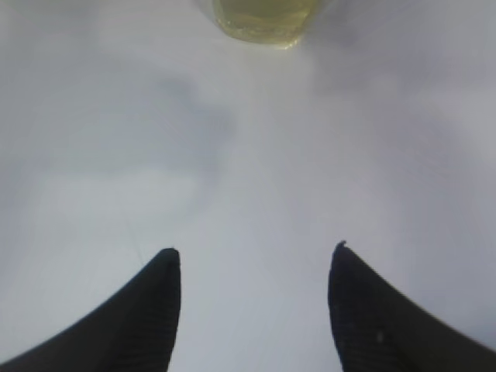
Looking through the wrist camera, the vertical separation between the gripper's forward line and the yellow bottle is 7.5 cm up.
Along the tool axis, the yellow bottle sits beyond the tool tip by 11.9 cm.
